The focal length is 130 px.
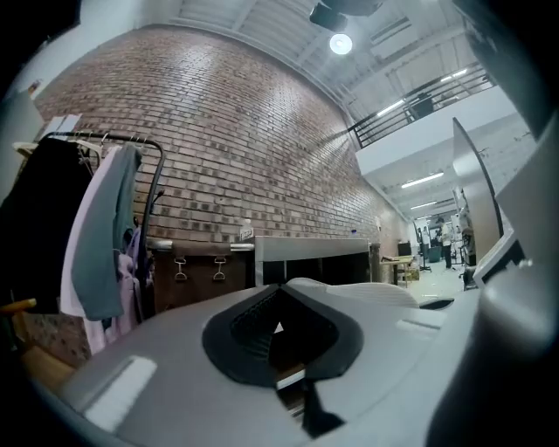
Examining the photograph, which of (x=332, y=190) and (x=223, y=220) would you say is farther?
(x=332, y=190)

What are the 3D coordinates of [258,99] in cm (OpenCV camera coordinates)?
(-25.2, -146.4, 123.6)

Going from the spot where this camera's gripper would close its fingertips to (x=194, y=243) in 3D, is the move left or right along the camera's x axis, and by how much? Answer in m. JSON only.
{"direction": "left", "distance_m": 0.229}

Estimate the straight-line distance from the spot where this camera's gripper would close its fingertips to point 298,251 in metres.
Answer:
0.35

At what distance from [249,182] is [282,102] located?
4.945 ft

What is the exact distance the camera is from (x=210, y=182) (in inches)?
30.79

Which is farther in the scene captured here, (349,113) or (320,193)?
(349,113)

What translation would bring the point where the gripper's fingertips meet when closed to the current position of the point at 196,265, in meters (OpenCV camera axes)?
(-0.230, 0.066, 0.194)

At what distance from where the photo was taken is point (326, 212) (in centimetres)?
143.0

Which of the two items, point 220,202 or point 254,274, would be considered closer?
point 254,274

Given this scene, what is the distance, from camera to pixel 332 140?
2068mm

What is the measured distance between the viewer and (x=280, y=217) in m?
1.05

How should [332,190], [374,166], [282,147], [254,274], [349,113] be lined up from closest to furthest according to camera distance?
[254,274] → [282,147] → [332,190] → [374,166] → [349,113]

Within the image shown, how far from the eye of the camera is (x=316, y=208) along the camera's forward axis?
134.0cm

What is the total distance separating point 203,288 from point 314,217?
1138mm

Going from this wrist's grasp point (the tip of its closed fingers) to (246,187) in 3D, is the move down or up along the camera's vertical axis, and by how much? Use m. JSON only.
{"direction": "up", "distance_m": 0.299}

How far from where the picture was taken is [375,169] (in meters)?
2.42

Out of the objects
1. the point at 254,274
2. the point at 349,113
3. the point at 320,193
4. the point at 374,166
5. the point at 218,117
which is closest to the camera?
the point at 254,274

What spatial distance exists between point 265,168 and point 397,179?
361.4cm

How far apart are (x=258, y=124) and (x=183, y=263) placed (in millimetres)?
1371

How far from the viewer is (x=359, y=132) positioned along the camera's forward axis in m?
3.00

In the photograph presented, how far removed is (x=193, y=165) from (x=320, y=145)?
1733 millimetres

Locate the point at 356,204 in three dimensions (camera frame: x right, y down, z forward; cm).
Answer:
(127.9, -26.9, 200.9)

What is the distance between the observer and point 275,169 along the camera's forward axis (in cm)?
112.5

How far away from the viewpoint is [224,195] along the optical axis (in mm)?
821

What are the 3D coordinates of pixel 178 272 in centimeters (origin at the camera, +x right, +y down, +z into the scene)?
(-26.3, 13.5, 28.0)

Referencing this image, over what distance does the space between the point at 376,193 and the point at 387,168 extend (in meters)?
0.85
